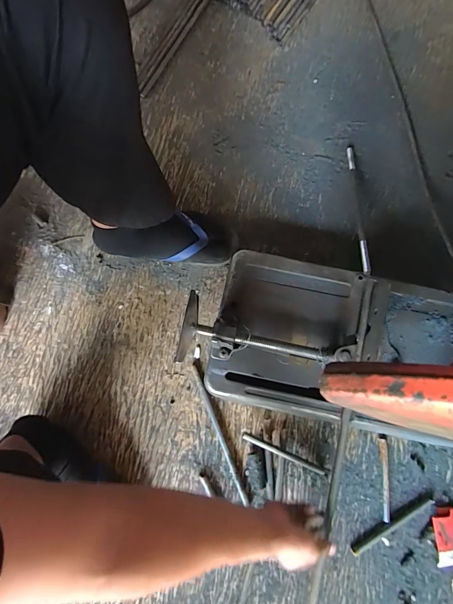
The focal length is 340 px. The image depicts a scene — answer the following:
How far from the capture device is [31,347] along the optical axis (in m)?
0.632

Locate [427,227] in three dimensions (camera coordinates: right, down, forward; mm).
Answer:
(392, -144, 659)

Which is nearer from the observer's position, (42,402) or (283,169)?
(42,402)

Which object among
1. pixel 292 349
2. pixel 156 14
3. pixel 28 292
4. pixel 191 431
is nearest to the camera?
pixel 292 349

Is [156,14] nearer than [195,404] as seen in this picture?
No

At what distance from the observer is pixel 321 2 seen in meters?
0.783

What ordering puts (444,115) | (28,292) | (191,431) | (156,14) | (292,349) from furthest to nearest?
(156,14)
(444,115)
(28,292)
(191,431)
(292,349)

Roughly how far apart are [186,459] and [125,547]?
0.312 m

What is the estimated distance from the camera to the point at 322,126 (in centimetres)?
73.1

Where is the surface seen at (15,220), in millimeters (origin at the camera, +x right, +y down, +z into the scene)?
(-417, -161, 687)

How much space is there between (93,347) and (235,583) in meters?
0.455

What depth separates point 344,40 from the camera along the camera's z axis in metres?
0.776

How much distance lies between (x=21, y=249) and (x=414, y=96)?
2.869 feet

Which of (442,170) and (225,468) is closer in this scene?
(225,468)

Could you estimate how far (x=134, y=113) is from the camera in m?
0.351

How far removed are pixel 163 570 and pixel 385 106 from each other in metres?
0.878

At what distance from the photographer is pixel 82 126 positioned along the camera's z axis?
0.354 metres

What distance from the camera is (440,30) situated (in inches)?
30.65

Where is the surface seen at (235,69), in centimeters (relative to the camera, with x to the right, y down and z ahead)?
(2.2, -51.3, 76.9)

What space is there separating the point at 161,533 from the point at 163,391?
31.8 cm

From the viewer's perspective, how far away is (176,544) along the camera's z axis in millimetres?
297

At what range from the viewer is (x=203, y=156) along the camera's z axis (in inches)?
28.40

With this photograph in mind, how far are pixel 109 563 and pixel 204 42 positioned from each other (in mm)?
948
